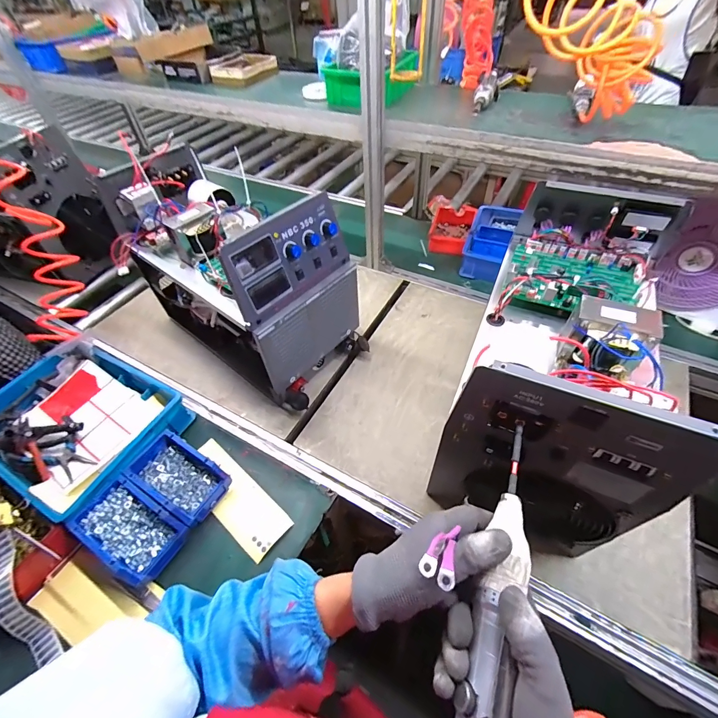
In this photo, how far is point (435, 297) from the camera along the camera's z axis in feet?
3.346

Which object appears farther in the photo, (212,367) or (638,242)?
(212,367)

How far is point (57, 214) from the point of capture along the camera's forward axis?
3.368 feet

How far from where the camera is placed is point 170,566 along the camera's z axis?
58.6 centimetres

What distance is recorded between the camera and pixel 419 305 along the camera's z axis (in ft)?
3.289

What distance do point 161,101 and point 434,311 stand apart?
114.4cm

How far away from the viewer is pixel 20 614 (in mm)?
548

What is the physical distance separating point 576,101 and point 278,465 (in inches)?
38.73

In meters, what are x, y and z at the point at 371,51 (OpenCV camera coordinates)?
(0.025, -0.623, 0.716)

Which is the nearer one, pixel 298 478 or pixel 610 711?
pixel 298 478

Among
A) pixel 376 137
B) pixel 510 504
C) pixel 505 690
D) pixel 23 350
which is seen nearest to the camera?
pixel 505 690

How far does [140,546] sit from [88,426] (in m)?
0.277

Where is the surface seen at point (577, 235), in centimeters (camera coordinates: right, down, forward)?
(40.8, -23.2, 66.1)

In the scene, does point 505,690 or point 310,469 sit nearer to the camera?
point 505,690

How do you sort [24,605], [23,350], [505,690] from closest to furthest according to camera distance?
[505,690] < [24,605] < [23,350]

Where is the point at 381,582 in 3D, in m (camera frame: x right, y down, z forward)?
(0.019, 0.185, 0.293)

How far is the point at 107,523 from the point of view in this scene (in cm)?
59.5

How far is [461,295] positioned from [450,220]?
39.0 cm

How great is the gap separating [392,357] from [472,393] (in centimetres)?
47.6

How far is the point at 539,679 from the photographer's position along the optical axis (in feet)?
0.773

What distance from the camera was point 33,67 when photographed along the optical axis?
1.389 metres

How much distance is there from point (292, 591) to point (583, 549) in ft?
1.652

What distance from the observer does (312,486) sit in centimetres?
66.8
